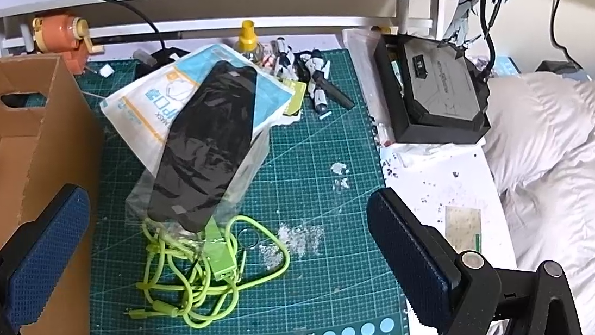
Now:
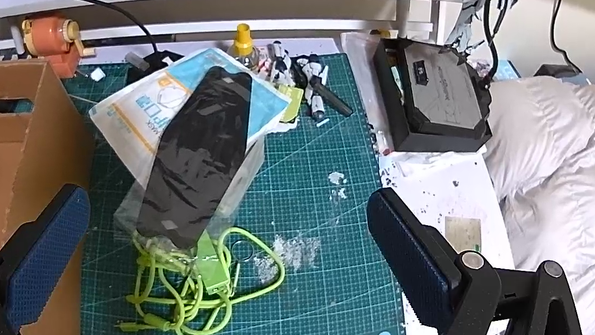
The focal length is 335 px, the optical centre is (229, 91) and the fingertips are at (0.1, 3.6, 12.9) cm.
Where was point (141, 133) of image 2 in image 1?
[150, 124]
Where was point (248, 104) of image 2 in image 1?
[253, 96]
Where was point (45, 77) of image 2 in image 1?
[58, 71]
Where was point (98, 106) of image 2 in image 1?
[109, 99]
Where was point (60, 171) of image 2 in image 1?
[71, 163]
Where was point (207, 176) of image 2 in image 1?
[215, 163]
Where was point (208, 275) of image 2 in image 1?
[216, 259]
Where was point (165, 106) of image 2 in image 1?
[173, 98]
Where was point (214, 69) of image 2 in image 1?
[220, 64]
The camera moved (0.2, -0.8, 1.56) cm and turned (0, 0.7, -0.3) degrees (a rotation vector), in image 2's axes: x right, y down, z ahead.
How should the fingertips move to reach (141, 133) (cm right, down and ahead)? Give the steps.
Same point in image 1: (150, 124)
Lens distortion: small
Corrected for the turn = (150, 124) rotated by (0, -0.7, 0.3) degrees = (145, 124)
Shift in y = 124 - 133 = -9 px, too small to triangulate
Depth by eye ≈ 32.7 cm
Right of the camera ≈ -8.9 cm
Down from the camera ≈ 4.2 cm
Offset = (right, down, depth) - fingertips = (-8.9, 4.2, 32.7) - (0.1, 3.6, 12.9) = (-9.0, 0.6, 19.8) cm
Between the fingers? no
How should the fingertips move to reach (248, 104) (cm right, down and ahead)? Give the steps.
Same point in image 1: (253, 96)
Lens distortion: small
Corrected for the turn = (253, 96) rotated by (0, -0.7, 0.3) degrees = (249, 96)
Shift in y = 96 - 104 = -8 px, too small to triangulate
Depth by eye ≈ 35.0 cm
Right of the camera = (x - centre x) * depth / focal length = (248 - 229) * 35.0 / 335 = 2.0 cm
Down from the camera = (y - centre y) * depth / focal length = (104 - 91) * 35.0 / 335 = 1.4 cm
Offset = (right, down, depth) - fingertips = (2.0, 1.4, 35.0) - (0.1, 3.6, 12.9) = (1.9, -2.2, 22.1) cm
Between the fingers? no
